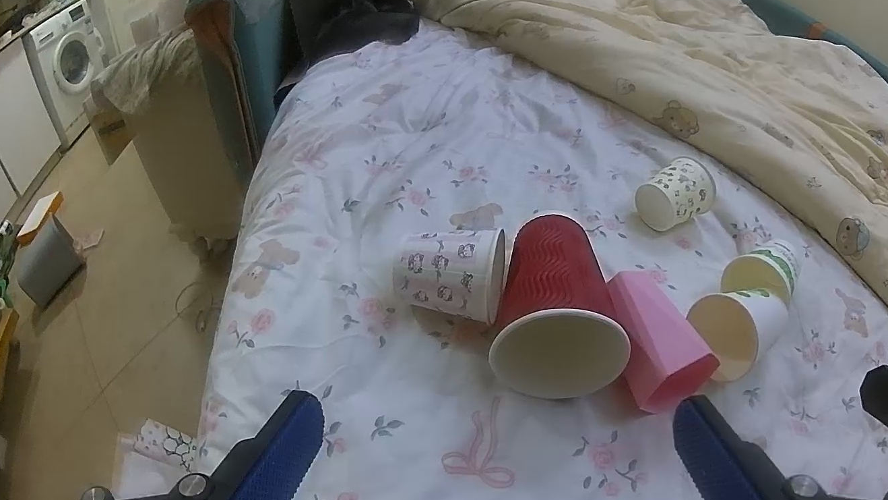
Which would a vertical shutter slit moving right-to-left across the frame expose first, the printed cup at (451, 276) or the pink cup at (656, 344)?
The pink cup

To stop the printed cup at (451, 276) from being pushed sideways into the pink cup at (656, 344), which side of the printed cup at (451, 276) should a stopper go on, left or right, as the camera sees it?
Right

